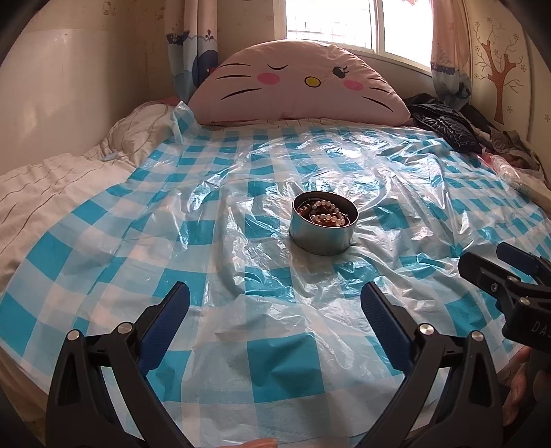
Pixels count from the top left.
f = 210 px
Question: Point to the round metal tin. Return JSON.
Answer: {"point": [323, 232]}

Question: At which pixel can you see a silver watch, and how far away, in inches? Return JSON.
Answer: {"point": null, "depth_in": null}

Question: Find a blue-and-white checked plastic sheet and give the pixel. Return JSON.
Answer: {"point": [214, 241]}

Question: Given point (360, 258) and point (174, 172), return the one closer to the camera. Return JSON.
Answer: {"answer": "point (360, 258)"}

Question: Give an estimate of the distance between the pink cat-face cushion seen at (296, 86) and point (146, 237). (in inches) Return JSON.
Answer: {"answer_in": 34.1}

